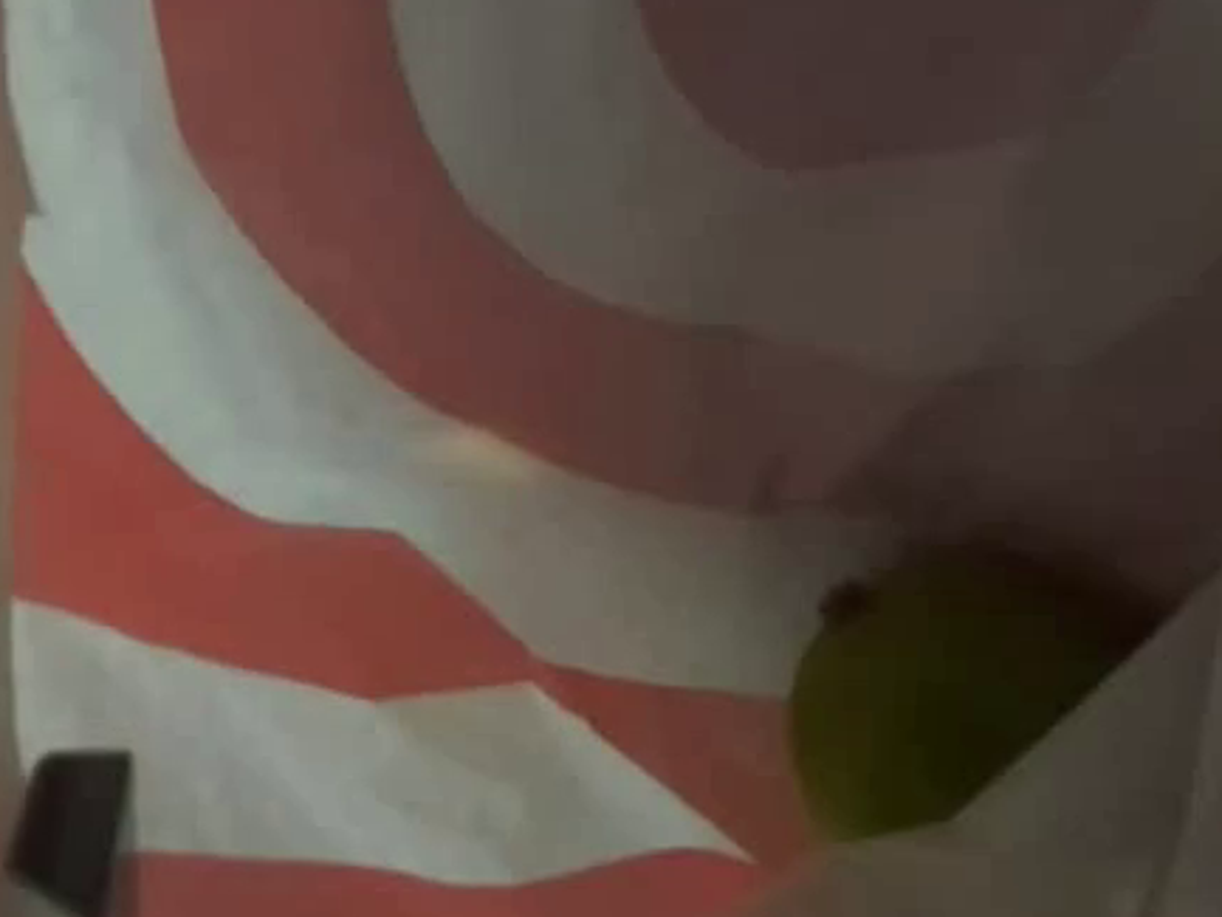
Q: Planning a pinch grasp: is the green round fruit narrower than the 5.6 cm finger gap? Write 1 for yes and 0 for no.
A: 1
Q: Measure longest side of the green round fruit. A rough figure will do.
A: Roughly 4 cm
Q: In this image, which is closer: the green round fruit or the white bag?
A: The green round fruit
